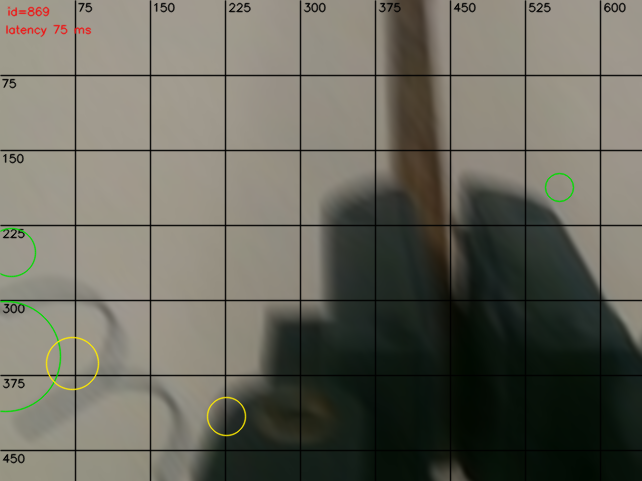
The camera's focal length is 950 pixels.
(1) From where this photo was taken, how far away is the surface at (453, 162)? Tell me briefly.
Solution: About 18.4 centimetres.
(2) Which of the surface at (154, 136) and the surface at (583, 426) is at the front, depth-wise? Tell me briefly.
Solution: It looks like the surface at (583, 426) is nearer.
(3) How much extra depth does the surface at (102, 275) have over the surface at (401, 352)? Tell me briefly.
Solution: 10.1 centimetres, approximately.
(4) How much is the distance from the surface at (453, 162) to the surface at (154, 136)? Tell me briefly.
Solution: About 6.1 centimetres.
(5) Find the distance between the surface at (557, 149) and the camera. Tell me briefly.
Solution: Maybe 18.4 centimetres.
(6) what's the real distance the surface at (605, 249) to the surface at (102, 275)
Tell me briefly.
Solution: It comes to 9.3 centimetres.
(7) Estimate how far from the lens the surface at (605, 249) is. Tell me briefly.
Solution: I'd say 17.1 centimetres.
